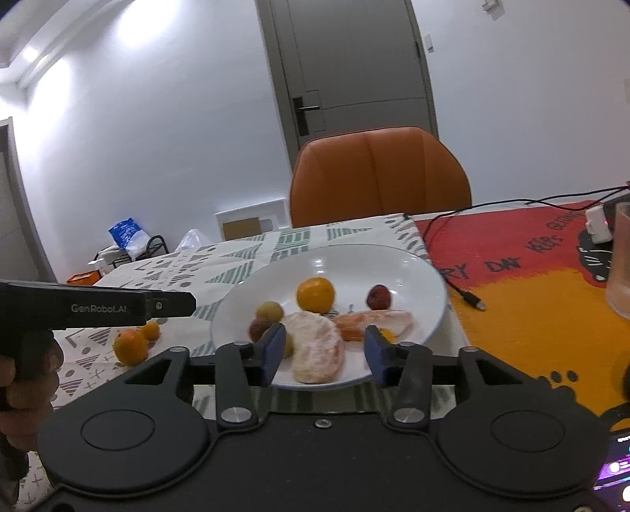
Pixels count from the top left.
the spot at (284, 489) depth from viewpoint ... 3.7 cm
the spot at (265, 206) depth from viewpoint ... 174.0 cm
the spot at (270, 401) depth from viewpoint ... 20.3 cm
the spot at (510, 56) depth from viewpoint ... 63.2 cm
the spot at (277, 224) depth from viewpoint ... 178.2 cm
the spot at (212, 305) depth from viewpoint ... 34.4 cm
